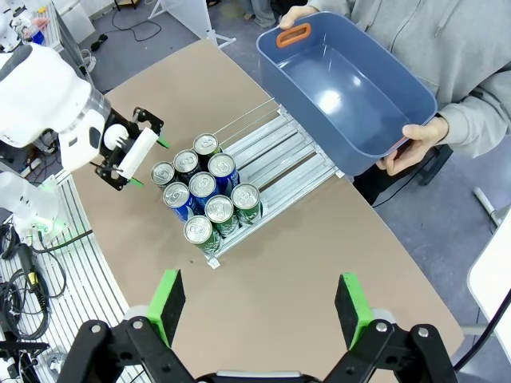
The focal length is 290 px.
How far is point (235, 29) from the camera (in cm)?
207.3
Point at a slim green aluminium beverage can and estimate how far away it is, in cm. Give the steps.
Position in the image: (245, 197)
Edges: (237, 207), (259, 199)
Apparent span = sqrt((259 - 237)**2 + (207 - 199)**2) = 23 px
Actual span ~ 4.3 cm
Distance = focal length * actual span / apparent span = 290 * 4.3 / 23 = 54.2 cm
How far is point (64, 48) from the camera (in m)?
1.255
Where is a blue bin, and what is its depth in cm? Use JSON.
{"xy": [343, 87], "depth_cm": 50.6}
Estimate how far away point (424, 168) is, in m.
1.558
